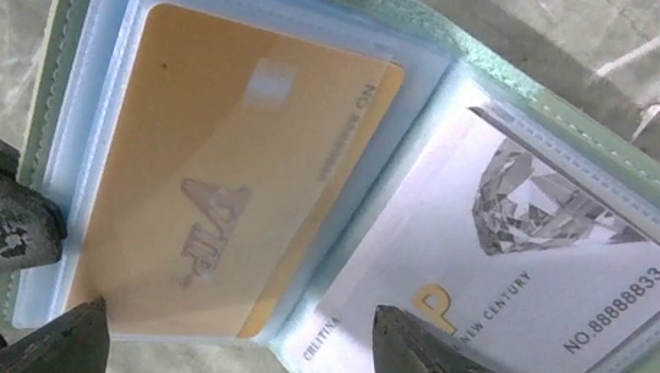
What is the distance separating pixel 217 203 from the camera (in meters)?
0.13

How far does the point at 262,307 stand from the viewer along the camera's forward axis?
0.16 meters

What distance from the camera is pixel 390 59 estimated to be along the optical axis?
125 millimetres

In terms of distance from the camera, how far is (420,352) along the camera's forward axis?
4.27 inches

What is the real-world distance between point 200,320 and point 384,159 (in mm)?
60

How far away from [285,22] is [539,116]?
0.170 feet

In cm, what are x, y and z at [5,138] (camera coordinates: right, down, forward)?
(-14.2, -2.2, 26.2)

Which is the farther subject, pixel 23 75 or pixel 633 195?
pixel 23 75

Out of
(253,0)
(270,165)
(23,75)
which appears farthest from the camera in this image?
(23,75)

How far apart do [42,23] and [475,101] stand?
17.7 centimetres

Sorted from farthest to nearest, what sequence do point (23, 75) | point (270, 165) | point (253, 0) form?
1. point (23, 75)
2. point (270, 165)
3. point (253, 0)

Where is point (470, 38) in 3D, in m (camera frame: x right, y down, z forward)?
(0.028, -0.030, 0.133)

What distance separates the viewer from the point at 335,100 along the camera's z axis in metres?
0.13

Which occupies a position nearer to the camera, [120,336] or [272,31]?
[272,31]

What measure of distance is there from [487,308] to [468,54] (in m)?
0.05

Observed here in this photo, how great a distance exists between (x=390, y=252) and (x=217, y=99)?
5.4cm

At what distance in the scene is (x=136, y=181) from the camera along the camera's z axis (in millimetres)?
123

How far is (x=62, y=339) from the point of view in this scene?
0.362ft

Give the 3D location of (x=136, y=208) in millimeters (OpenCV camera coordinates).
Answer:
(-40, 5, 127)

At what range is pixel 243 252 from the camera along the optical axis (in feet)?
0.47

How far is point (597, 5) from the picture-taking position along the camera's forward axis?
13.2cm

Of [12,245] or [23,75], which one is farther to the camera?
[23,75]
